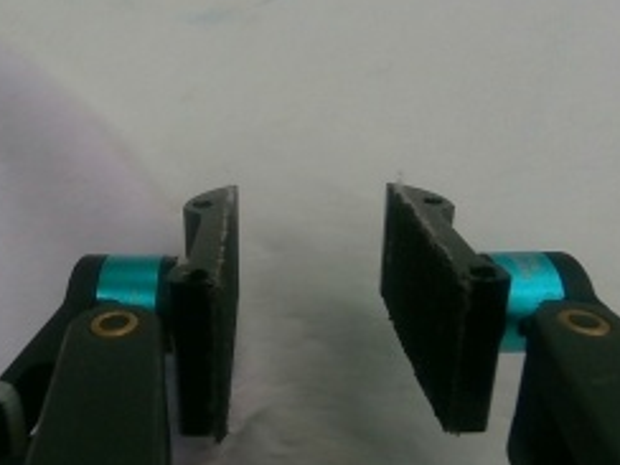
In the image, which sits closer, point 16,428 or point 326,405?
point 16,428

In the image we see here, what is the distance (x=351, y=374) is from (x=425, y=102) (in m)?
0.070

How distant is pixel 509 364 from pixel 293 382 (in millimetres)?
39

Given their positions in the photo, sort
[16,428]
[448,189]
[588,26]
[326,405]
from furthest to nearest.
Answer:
1. [588,26]
2. [448,189]
3. [326,405]
4. [16,428]

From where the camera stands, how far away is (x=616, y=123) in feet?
0.453

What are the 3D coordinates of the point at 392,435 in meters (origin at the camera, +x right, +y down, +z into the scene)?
(0.015, 0.037, 0.105)

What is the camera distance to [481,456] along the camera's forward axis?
0.104m

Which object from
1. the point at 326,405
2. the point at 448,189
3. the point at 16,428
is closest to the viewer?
the point at 16,428

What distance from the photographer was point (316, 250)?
121 mm

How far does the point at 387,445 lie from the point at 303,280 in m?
0.035

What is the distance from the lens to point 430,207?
0.090 m

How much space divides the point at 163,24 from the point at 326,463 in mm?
120

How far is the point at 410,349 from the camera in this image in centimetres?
10.6

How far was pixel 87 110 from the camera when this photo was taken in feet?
0.447

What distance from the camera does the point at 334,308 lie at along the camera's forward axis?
0.115 m

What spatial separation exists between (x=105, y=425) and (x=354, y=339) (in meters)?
0.067

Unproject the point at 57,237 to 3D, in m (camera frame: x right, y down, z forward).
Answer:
(-0.057, 0.001, 0.121)

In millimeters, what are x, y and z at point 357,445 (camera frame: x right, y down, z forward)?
(8, 39, 104)

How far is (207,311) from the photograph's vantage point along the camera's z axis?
0.071 metres

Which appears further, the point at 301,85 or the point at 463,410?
the point at 301,85

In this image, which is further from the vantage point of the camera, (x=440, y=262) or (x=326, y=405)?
(x=326, y=405)

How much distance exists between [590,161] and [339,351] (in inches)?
2.93

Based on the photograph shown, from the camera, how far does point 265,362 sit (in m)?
0.110
